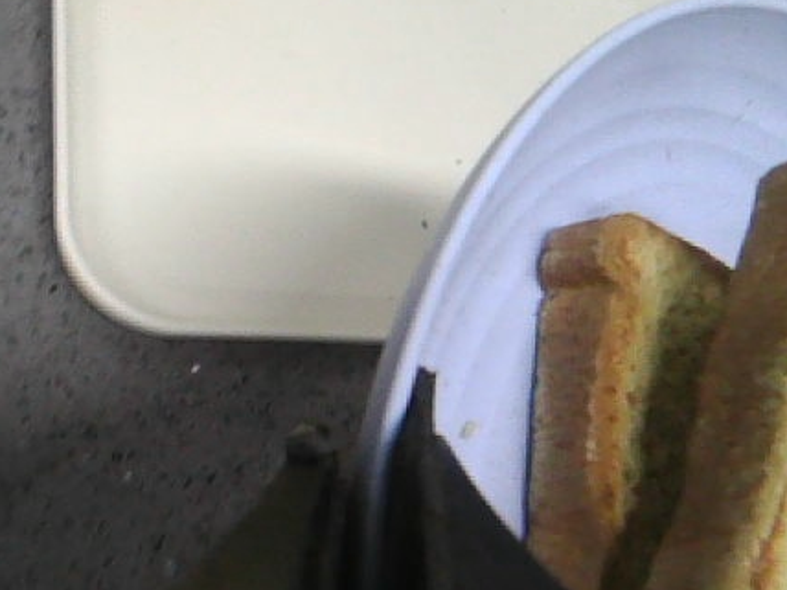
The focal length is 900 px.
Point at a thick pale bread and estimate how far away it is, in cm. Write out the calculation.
Location: (631, 293)
Endpoints: (533, 398), (687, 434)
Span in the image = sqrt((687 - 533)^2 + (434 - 398)^2) = 158 px
Actual span ≈ 3.0 cm
Distance from the camera = focal length * actual span / span in the image = 900 * 3.0 / 158 = 17.1 cm
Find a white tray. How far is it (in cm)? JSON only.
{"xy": [280, 100], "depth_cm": 33.0}
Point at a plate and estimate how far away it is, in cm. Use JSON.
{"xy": [664, 122], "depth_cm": 19.3}
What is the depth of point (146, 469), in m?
0.25
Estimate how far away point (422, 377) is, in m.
0.12
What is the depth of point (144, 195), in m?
0.28
